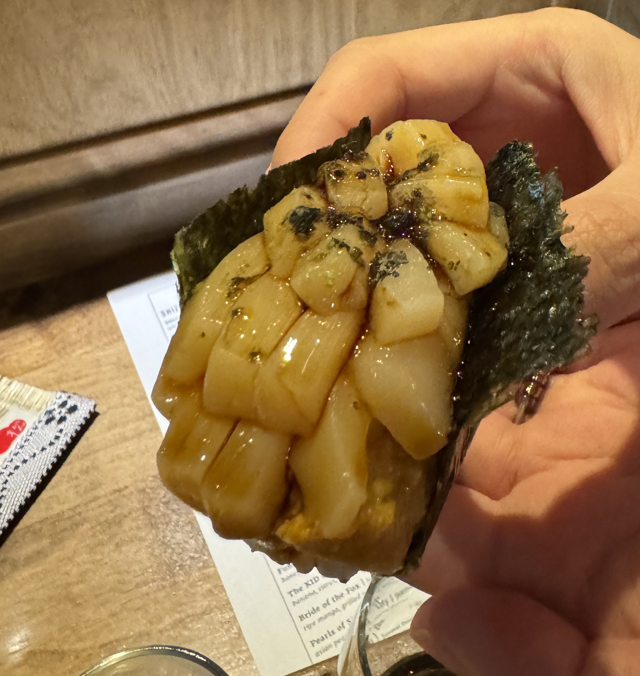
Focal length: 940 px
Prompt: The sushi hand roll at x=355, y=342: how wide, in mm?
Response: 56 millimetres.

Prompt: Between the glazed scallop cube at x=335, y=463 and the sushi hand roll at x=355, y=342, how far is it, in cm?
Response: 2.0 centimetres.

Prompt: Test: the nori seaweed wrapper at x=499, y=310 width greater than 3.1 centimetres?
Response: Yes.

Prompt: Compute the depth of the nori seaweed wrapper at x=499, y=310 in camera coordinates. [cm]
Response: 16.1 centimetres.

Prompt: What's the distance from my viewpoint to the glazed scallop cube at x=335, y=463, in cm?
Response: 14.6 centimetres.

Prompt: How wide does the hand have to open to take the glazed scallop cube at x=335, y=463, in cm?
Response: 1.2 centimetres.

